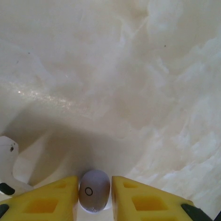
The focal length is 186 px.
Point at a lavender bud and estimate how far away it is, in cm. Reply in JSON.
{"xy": [94, 190], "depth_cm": 8.8}
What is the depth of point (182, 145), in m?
0.141
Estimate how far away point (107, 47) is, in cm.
8.4
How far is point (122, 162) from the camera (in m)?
0.111
